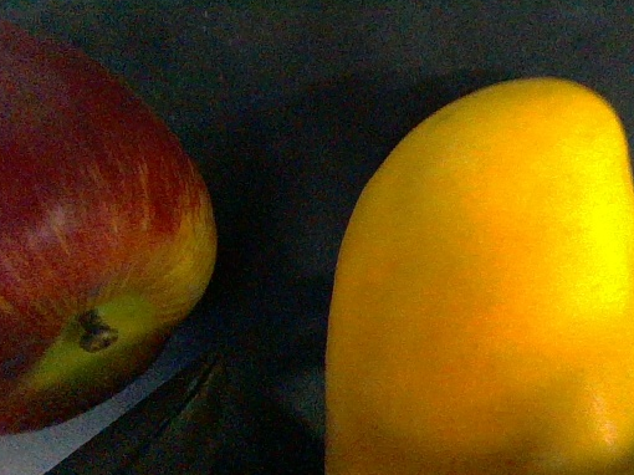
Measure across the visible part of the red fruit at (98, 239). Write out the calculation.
Actual size ≈ 6.7 cm
Opposite edges: (98, 64), (98, 402)
Apparent size = 402 − 64 = 338 px
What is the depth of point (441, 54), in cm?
11.9
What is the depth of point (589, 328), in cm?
7.2
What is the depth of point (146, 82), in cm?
13.3
